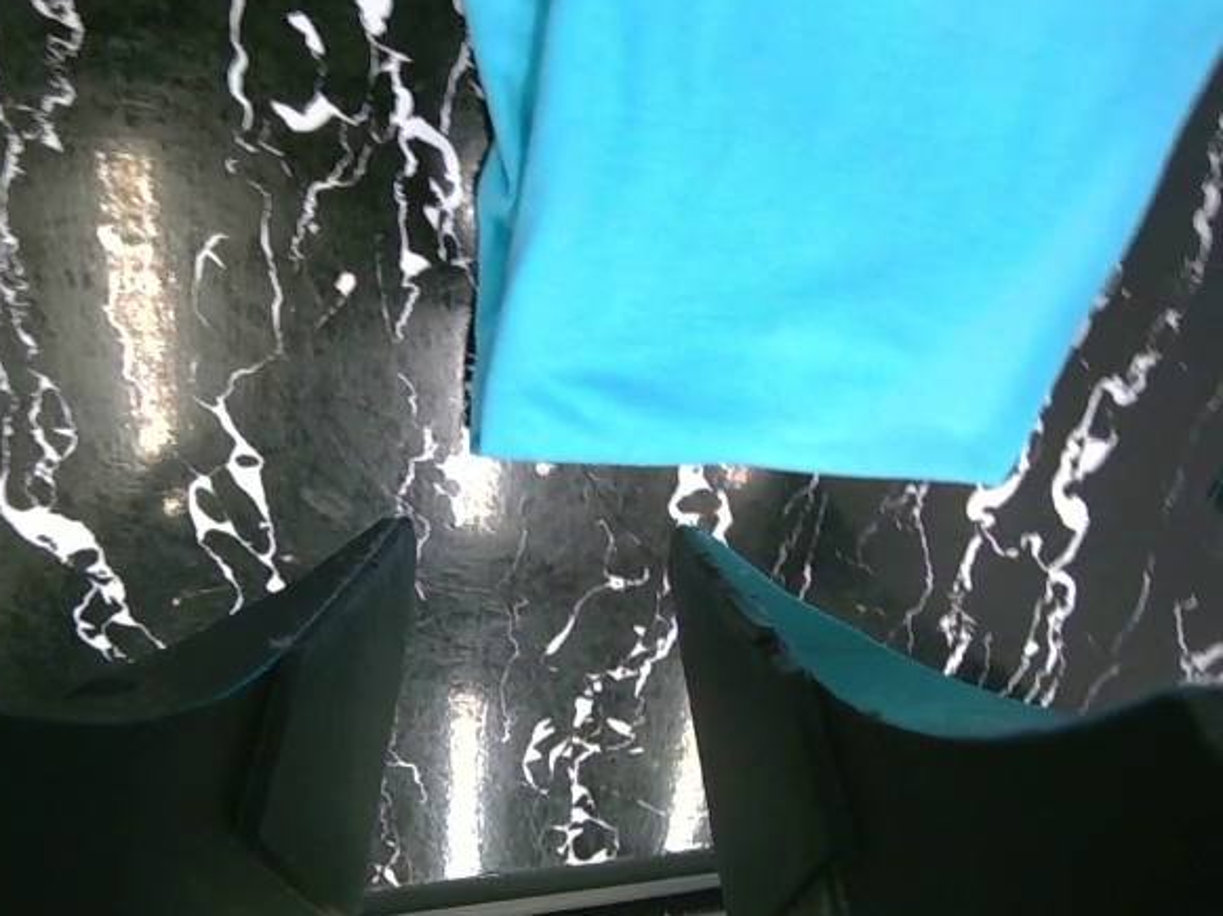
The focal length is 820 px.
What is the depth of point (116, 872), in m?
0.06
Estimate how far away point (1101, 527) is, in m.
0.35
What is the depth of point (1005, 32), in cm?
23.6
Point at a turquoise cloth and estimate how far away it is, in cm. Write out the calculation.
Pixel: (817, 182)
Opposite edges: (478, 203), (1146, 203)
Size in the image = 1146 - 478 = 668 px
Physical size ~ 21.3 cm
Distance = focal length * physical size / size in the image = 820 * 21.3 / 668 = 26.1 cm
